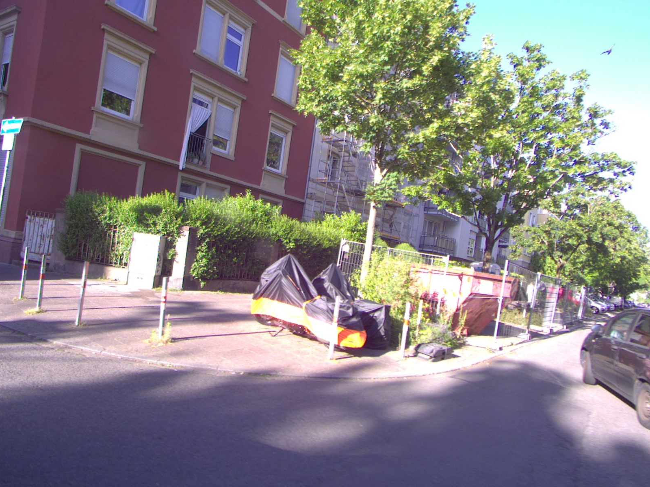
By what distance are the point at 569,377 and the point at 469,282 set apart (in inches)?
112

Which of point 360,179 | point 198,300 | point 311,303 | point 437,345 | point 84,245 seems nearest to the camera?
point 311,303

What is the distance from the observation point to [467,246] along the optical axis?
34.6 m

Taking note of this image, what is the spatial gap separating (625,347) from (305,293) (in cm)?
498

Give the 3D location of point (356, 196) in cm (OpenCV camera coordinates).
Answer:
(177, -255, 2278)

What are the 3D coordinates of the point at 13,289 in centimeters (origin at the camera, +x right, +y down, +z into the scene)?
(-633, 91, 792)

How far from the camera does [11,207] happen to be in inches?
443

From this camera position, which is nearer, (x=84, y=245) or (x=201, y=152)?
(x=84, y=245)

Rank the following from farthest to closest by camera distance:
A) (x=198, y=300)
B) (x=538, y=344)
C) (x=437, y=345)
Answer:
1. (x=538, y=344)
2. (x=198, y=300)
3. (x=437, y=345)

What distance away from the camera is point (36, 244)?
36.0 feet

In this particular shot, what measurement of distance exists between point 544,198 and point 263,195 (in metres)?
11.7

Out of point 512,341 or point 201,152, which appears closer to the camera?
point 512,341

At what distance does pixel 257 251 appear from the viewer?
12.2m

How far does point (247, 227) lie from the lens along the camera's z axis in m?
11.8

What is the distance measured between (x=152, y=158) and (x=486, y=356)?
39.1 feet

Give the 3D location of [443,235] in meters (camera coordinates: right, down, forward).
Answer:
(9.93, -0.61, 33.94)

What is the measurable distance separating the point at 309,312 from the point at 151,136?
1030cm

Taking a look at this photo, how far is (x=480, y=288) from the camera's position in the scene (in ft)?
32.8

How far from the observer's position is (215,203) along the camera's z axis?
526 inches

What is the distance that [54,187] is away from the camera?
11.7 meters

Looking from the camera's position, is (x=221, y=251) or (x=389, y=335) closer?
(x=389, y=335)

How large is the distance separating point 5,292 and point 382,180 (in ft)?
27.8

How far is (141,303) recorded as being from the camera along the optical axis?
331 inches
